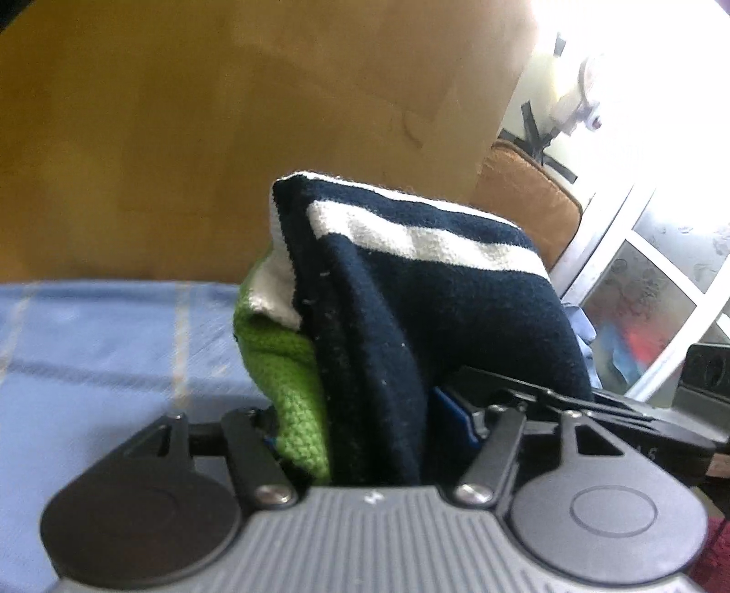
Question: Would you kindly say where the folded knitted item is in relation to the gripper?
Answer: Between the gripper's jaws

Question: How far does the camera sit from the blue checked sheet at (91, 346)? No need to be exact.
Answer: 187 mm

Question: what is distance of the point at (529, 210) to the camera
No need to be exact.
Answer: 445 mm

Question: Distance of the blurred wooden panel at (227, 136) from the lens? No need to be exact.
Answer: 231 mm

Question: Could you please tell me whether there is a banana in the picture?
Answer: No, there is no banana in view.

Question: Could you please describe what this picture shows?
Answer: A black gripper is around a folded navy, white and green knitted item, with a blue checked cloth and a large brown panel behind it.

